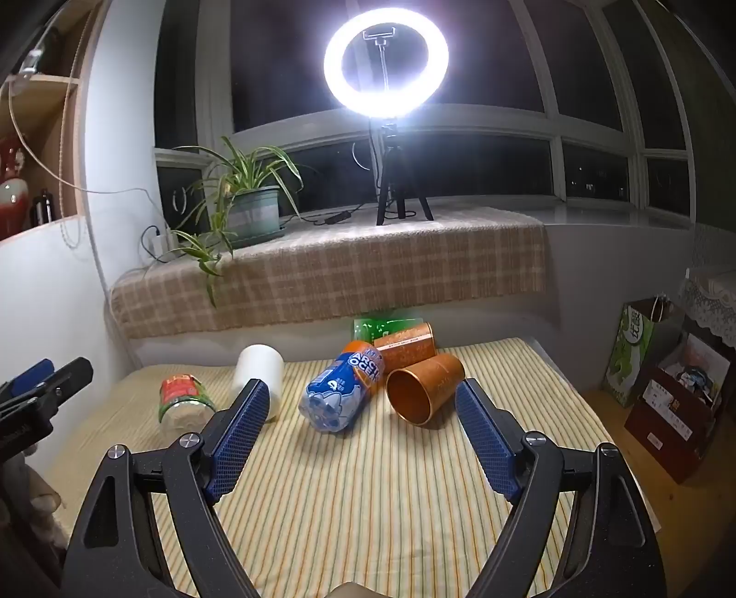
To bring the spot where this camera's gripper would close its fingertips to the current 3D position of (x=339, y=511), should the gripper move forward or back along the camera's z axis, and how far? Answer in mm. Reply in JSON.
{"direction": "forward", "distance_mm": 89}

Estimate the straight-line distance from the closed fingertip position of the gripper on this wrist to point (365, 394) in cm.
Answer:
22.8

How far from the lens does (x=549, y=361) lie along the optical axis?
36.7 centimetres

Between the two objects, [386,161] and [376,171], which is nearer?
[386,161]

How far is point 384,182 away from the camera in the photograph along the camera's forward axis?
488 mm

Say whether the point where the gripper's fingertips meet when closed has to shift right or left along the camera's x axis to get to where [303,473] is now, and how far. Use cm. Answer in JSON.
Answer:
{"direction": "left", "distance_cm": 6.4}

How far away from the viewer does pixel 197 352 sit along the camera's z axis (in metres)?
0.52

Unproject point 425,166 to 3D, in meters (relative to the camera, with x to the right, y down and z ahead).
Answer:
(0.269, -0.595, 1.080)

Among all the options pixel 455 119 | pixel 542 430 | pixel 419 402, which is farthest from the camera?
pixel 455 119

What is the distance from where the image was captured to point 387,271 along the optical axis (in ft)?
1.48

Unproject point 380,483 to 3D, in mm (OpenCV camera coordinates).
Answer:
(18, 178, 245)

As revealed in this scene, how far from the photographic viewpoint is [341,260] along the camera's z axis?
1.459ft

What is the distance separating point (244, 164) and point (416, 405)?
580mm

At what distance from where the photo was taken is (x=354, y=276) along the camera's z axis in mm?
455

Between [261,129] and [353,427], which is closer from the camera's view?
[353,427]

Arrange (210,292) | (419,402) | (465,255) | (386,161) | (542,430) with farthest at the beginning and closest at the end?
(386,161), (465,255), (210,292), (419,402), (542,430)

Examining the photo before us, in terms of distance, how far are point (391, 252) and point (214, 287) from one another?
32.0 centimetres

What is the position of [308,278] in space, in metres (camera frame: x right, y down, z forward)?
(-0.088, -0.046, 0.456)

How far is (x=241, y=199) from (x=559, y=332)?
72.6 cm

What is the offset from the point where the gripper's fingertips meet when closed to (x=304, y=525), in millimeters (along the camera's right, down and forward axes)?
(-55, 170, 74)

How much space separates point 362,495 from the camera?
0.765ft

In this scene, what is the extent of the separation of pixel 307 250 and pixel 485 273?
0.30 m

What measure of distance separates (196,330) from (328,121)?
3.151 feet

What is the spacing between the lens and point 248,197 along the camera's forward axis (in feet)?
1.71

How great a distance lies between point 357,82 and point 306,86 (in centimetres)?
74.6

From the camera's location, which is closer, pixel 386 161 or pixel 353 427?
pixel 353 427

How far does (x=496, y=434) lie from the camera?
0.07m
